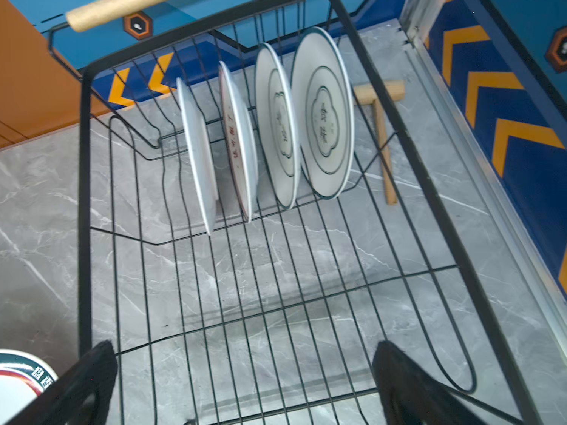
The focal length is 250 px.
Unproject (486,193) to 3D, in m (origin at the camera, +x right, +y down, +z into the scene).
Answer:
(0.267, -0.025, 0.383)

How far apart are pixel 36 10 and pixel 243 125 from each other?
356mm

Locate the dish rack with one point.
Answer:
(83,186)

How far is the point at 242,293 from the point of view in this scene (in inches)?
13.71

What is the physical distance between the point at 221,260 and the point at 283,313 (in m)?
0.110

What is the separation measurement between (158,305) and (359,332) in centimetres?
27.4

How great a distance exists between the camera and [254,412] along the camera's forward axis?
1.018 ft

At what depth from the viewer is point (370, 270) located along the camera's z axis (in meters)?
0.352

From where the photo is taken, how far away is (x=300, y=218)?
0.372 meters

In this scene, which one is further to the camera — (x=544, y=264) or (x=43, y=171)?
(x=43, y=171)

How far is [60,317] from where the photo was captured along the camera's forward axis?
34.8cm

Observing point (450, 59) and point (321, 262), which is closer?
point (321, 262)

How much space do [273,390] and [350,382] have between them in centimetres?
9.2

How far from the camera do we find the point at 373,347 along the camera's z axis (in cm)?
32.7

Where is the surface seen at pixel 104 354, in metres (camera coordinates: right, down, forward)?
(-0.060, 0.045, 0.078)

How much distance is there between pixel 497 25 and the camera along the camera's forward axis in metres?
0.373

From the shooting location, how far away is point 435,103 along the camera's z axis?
0.416 meters

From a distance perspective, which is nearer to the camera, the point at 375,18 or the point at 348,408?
the point at 348,408
